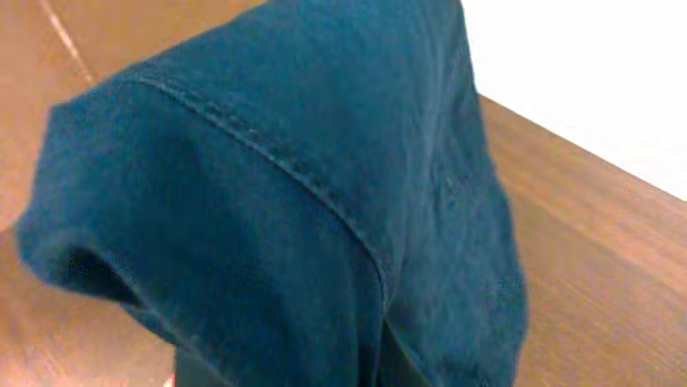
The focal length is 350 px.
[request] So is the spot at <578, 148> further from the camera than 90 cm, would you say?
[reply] No
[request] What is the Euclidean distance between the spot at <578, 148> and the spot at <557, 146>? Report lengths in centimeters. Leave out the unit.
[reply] 3.0
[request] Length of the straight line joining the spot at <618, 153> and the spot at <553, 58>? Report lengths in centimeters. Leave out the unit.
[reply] 15.9
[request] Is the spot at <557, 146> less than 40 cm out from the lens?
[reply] No
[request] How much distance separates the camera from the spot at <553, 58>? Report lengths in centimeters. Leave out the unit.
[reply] 45.9
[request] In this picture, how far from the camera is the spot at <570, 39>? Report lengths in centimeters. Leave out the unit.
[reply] 43.5
